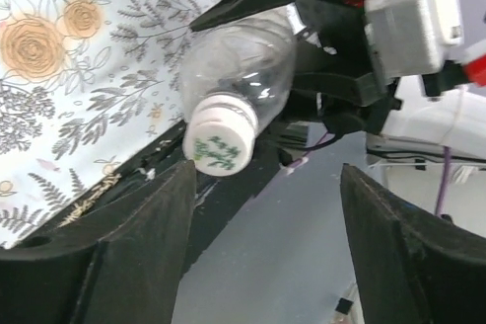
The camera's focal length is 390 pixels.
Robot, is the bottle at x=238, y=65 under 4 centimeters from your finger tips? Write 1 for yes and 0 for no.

0

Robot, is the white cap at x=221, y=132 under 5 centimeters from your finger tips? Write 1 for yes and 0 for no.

1

